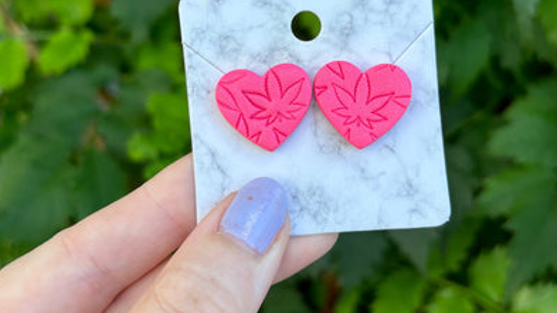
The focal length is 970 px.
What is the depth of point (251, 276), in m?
0.165
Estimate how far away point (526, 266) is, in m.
0.210
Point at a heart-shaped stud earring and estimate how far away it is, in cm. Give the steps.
Position in the image: (362, 99)
Edges: (315, 92), (408, 105)
Apparent size = sqrt((408 - 315)**2 + (105 - 92)**2) = 94 px
Actual size ~ 1.7 cm
Depth = focal length * actual size / apparent size = 970 * 1.7 / 94 = 17.5 cm
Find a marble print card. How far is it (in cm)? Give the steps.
Position in the image: (355, 109)
Edges: (179, 7), (448, 194)
Apparent size = sqrt((448 - 179)**2 + (194 - 7)**2) = 328 px
Actual size ~ 6.1 cm
Depth = focal length * actual size / apparent size = 970 * 6.1 / 328 = 18.0 cm
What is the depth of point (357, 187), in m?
0.182
